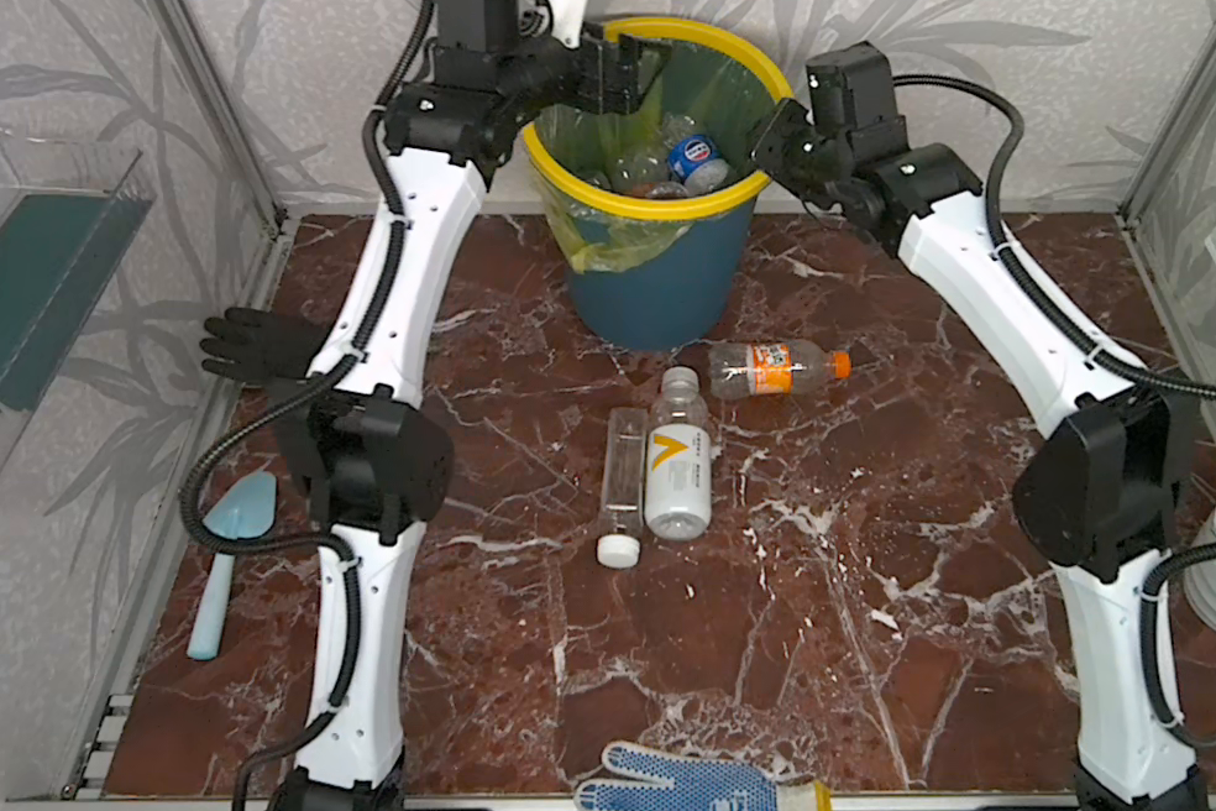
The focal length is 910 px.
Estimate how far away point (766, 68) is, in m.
0.947
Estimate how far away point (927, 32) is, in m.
1.088
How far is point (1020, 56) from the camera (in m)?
1.113
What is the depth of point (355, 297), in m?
0.604
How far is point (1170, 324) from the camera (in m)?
1.175
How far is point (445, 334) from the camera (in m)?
1.112
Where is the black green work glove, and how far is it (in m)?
(256, 346), 1.082 m
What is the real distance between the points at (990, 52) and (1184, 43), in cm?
23.0
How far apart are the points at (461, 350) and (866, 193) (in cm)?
59.6
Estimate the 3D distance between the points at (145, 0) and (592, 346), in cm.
62.5
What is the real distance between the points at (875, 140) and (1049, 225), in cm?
63.9
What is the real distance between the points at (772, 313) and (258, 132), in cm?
70.2
